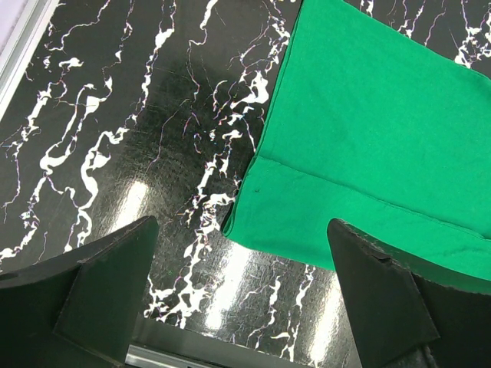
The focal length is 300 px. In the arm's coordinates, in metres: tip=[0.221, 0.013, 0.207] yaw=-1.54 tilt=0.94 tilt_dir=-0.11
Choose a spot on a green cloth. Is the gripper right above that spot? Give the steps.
Green cloth: at (376, 141)
Spot straight below the gripper: (209, 213)
Offset right in the image ≈ 0.213 m
Offset up in the image ≈ 0.095 m
Image right, in the arm's axes = (cos(yaw), sin(yaw)) = (cos(-1.54), sin(-1.54)) = (0.031, -1.000)
Image up, in the arm's axes = (-sin(yaw), cos(yaw)) = (1.000, 0.031)
Move = offset right × image right + offset up × image up = 0.213 × (0.031, -1.000) + 0.095 × (1.000, 0.031) = (0.102, -0.210) m
Target = tip + move = (0.221, 0.013) + (0.102, -0.210) = (0.323, -0.197) m
Distance to move = √(0.102² + (-0.210)²) = 0.233 m
Lined up (within 0.02 m)? 0.233 ≥ 0.02, so no
